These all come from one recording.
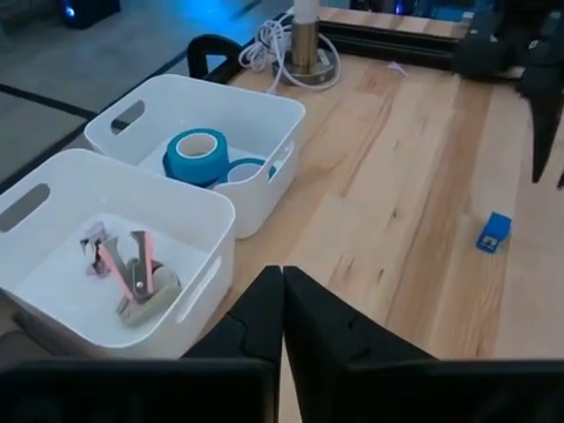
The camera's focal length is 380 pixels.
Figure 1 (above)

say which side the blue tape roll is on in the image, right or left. Left
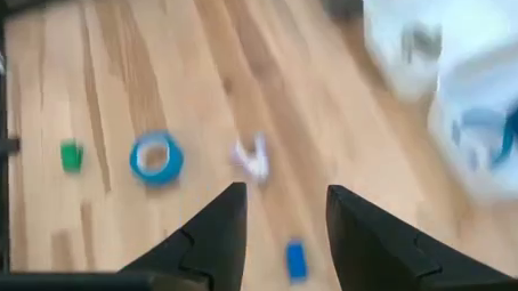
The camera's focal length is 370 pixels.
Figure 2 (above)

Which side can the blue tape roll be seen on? Left
